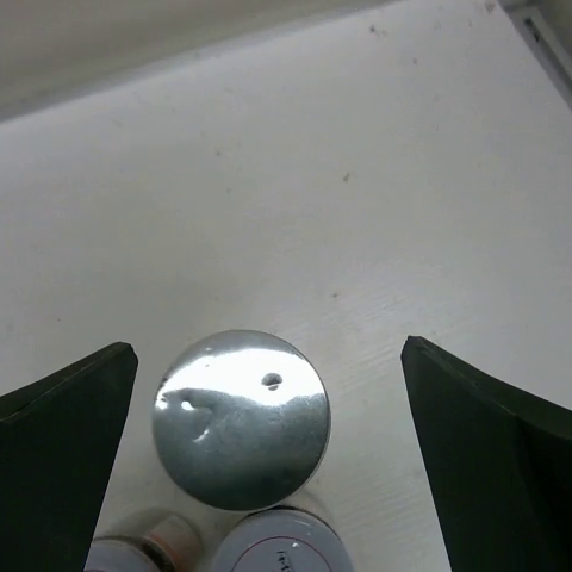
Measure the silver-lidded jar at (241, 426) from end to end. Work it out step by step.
Physical span ≈ 5.5 cm
Endpoints: (241, 330), (241, 510)
Span in pixels = 510 - 330 = 180 px
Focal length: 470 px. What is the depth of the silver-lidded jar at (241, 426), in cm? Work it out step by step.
Depth = focal length · physical span / span in pixels = 470 · 5.5 / 180 = 14.4 cm
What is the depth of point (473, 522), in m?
0.094
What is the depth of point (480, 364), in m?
0.302
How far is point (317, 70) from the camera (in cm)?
37.2
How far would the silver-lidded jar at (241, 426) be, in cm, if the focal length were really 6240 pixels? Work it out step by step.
Depth = focal length · physical span / span in pixels = 6240 · 5.5 / 180 = 190.7 cm
